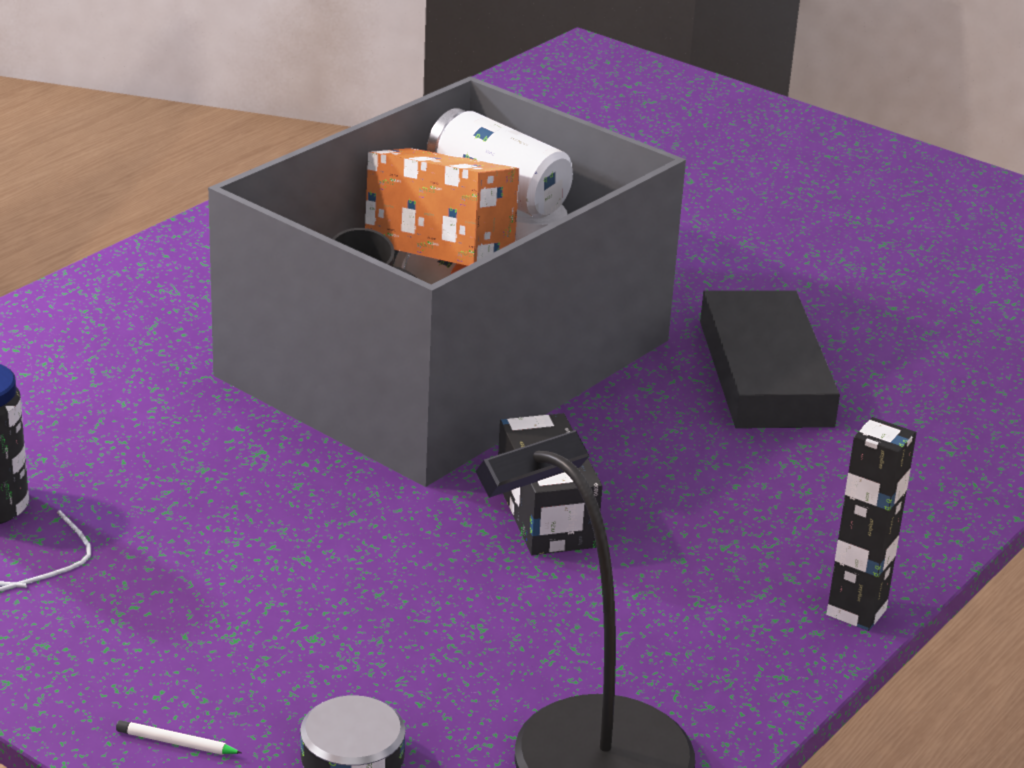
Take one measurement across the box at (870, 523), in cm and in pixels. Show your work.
Physical size ≈ 5.1 cm
Edge pixels: (841, 519), (899, 528)
Size in the image = √((899 − 841)² + (528 − 519)²) = 59 px
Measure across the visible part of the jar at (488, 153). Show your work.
Physical size ≈ 16.4 cm
Edge pixels: (433, 126), (567, 193)
Size in the image = √((567 − 433)² + (193 − 126)²) = 150 px
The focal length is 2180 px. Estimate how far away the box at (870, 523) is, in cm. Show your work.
Depth = focal length × physical size / size in the image = 2180 × 5.1 / 59 = 188.4 cm
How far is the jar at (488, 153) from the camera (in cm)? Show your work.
Depth = focal length × physical size / size in the image = 2180 × 16.4 / 150 = 238.3 cm
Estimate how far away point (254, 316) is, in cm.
221.0
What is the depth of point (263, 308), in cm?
219.5
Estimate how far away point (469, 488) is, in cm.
213.7
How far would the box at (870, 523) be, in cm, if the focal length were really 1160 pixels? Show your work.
Depth = focal length × physical size / size in the image = 1160 × 5.1 / 59 = 100.3 cm
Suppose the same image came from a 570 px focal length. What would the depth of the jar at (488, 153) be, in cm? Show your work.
Depth = focal length × physical size / size in the image = 570 × 16.4 / 150 = 62.3 cm
